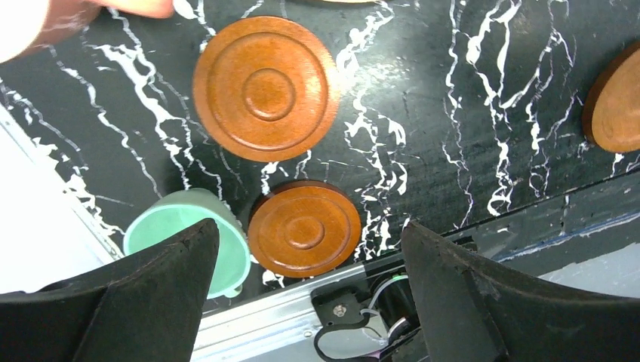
> What is the true 3D distance from pixel (584, 81) to pixel (447, 326)?
Best guess: 12 inches.
> Is pixel (447, 326) more distant from the camera than 7.2 inches? Reply YES or NO.
NO
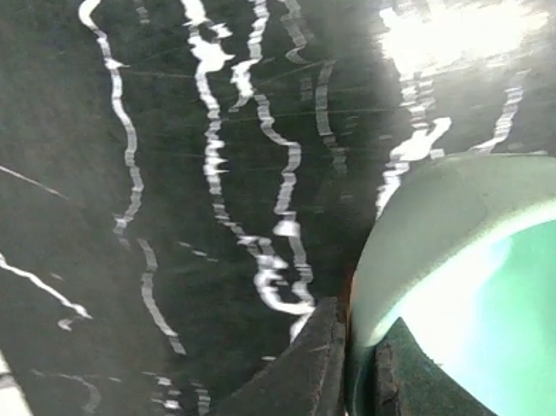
> What is the true 3D distance from pixel (401, 138) to pixel (270, 183)?
Best guess: 2 inches.
> Is pixel (465, 341) more distant from the camera than 10 inches? Reply YES or NO.
NO
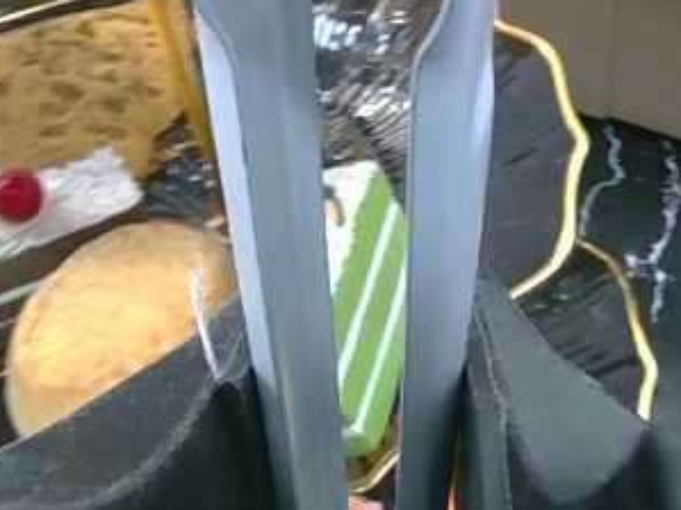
> What is the true 3D distance from pixel (14, 381) to pixel (597, 224)?
Best guess: 11 inches.
> Is pixel (301, 174) more distant from the camera than 7 inches? Reply YES or NO.
NO
